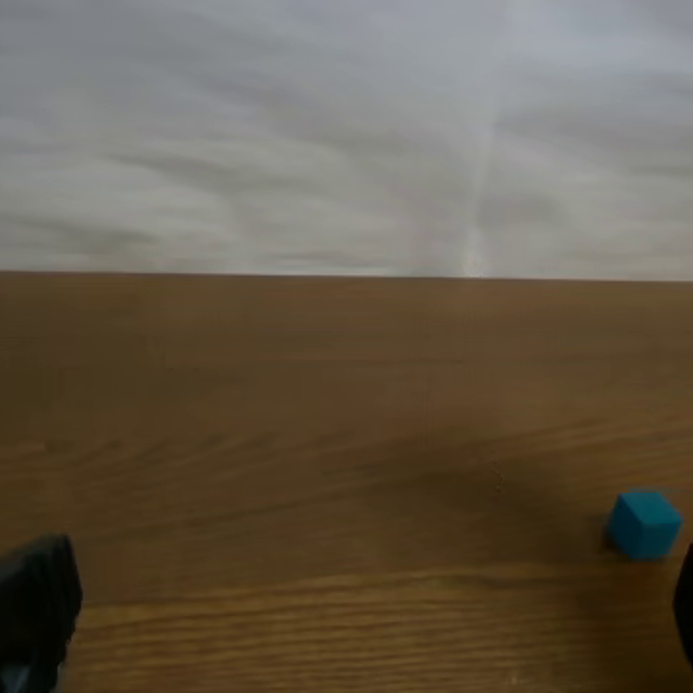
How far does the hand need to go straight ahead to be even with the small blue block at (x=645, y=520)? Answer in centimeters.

About 20.0 cm.

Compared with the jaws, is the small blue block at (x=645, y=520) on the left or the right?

The small blue block at (x=645, y=520)? right.

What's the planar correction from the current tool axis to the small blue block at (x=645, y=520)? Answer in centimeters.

Go 13.8 cm right and 16.2 cm down.

